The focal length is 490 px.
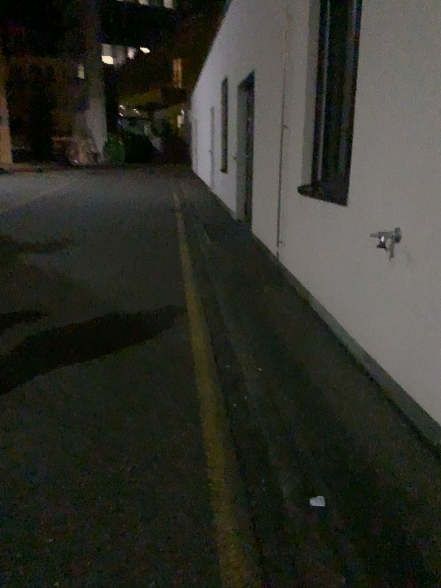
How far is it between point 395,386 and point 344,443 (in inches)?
20.4

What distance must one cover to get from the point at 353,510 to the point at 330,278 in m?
1.99

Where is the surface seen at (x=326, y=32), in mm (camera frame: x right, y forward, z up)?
(873, 3982, 2091)

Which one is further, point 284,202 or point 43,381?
point 284,202

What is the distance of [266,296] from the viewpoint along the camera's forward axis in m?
4.27

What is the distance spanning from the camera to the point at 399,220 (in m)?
2.45

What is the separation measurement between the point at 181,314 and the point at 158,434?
1703 millimetres

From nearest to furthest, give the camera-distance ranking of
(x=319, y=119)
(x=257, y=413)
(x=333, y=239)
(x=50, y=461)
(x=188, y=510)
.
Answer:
(x=188, y=510) → (x=50, y=461) → (x=257, y=413) → (x=333, y=239) → (x=319, y=119)

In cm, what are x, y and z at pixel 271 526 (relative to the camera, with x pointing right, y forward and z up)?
(19, 182, -89)

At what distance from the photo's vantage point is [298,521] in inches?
71.0

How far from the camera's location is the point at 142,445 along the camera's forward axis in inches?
89.2

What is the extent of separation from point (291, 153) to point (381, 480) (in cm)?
324

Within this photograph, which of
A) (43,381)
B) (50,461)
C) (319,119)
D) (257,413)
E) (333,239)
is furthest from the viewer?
(319,119)

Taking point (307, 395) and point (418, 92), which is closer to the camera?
point (418, 92)

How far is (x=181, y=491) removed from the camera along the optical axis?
197 cm

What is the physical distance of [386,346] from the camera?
2.65 metres

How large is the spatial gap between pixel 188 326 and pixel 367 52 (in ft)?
7.21

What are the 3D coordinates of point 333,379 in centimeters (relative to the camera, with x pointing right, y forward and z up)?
(66, 284, -53)

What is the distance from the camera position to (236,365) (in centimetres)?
310

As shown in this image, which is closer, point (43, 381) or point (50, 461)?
point (50, 461)

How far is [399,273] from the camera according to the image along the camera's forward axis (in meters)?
2.46

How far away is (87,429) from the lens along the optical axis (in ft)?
7.82

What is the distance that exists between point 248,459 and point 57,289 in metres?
2.89
